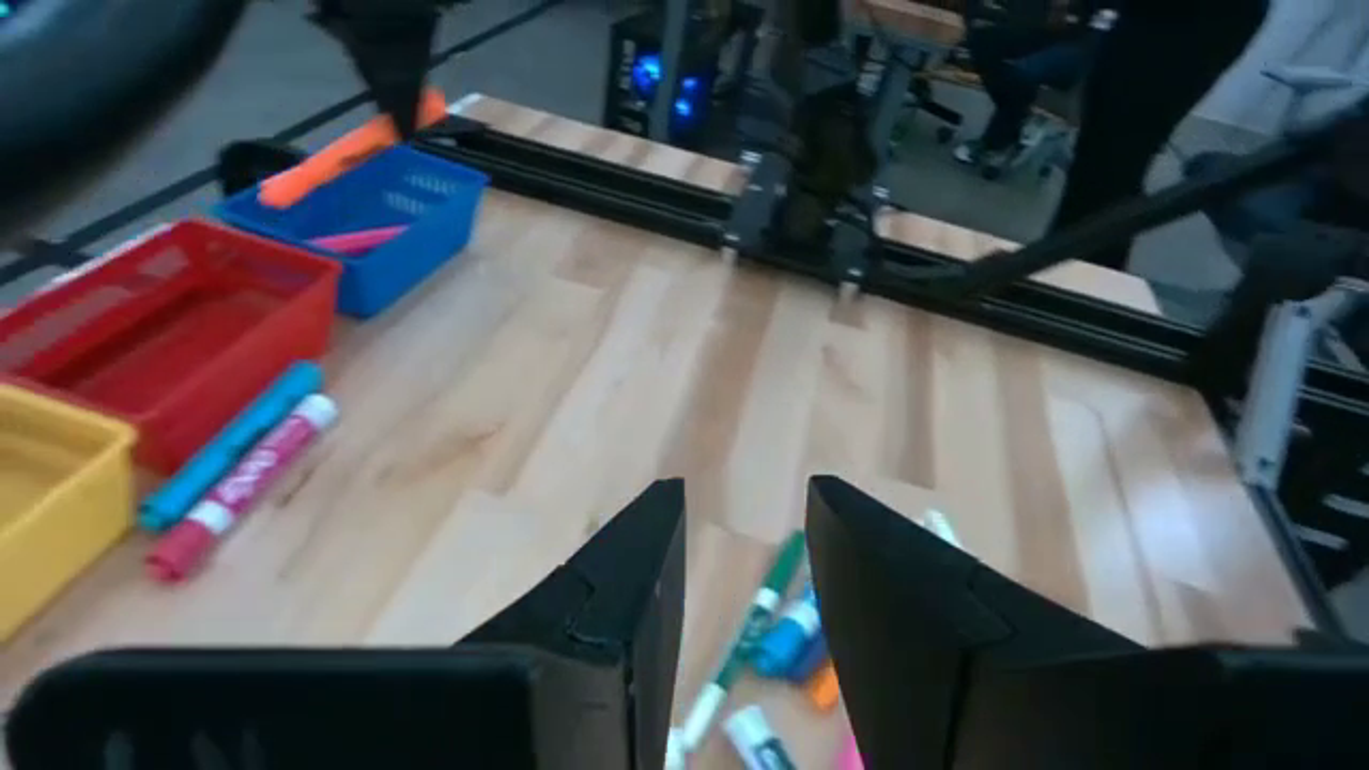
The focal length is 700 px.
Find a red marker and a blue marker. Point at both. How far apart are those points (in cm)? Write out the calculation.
Red marker: at (187, 544), depth ≈ 31.5 cm
Blue marker: at (167, 503), depth ≈ 32.7 cm
Gap across the image ≈ 2.4 cm
Depth gap = 32.7 - 31.5 = 1.2 cm
Distance = √(gap across the image² + depth gap²) = √(2.4² + 1.2²) = 2.7 cm
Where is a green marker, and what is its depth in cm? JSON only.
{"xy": [766, 599], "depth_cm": 35.1}
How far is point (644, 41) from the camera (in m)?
2.348
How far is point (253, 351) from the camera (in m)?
0.367
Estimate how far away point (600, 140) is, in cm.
75.2
